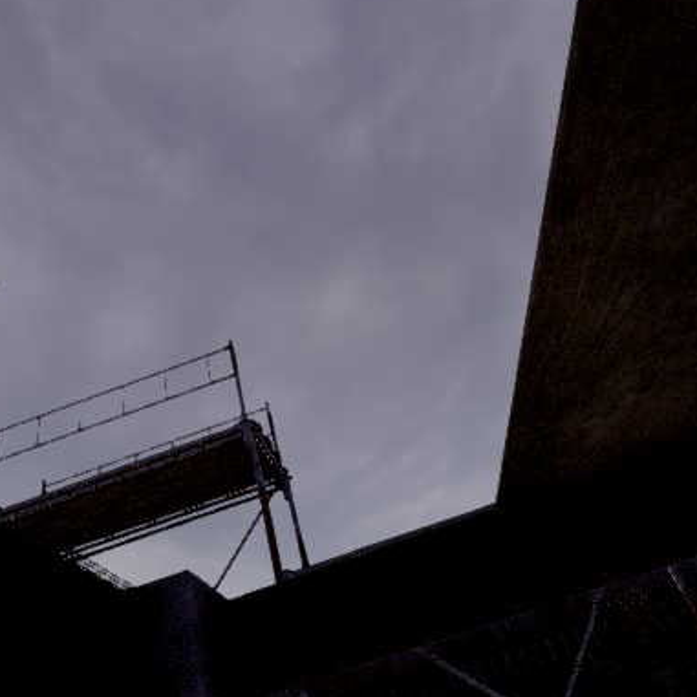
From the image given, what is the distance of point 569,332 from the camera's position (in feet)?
5.76

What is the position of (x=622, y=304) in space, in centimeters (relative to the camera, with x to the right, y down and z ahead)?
(78, -11, 173)

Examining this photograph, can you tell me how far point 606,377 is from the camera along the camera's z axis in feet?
6.55

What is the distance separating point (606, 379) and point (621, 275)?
0.50 meters

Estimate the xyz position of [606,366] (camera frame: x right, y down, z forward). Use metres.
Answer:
(0.84, 0.07, 1.95)

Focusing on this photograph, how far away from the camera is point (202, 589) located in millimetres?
2629

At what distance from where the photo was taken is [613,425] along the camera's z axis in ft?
7.43

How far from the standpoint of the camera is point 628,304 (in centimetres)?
173

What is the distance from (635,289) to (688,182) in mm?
332

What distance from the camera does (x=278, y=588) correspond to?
255cm

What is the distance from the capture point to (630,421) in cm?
228

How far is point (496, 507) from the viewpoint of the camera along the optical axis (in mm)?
2573

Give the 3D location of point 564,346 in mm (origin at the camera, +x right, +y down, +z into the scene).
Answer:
(649, 9, 1803)

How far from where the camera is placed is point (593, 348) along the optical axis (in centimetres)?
185
